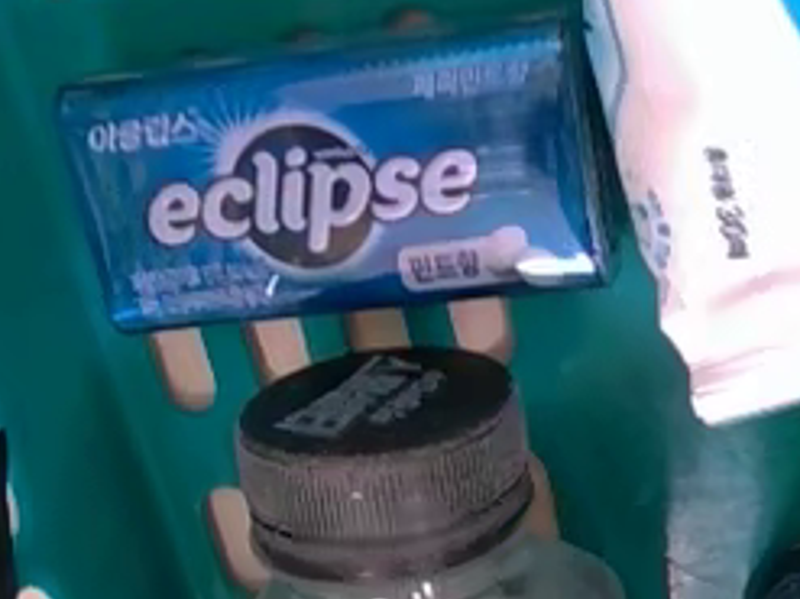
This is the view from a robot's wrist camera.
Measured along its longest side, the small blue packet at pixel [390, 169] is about 7 cm.
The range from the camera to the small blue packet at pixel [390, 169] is 18 cm.
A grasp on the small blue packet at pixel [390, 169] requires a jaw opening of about 4 cm.
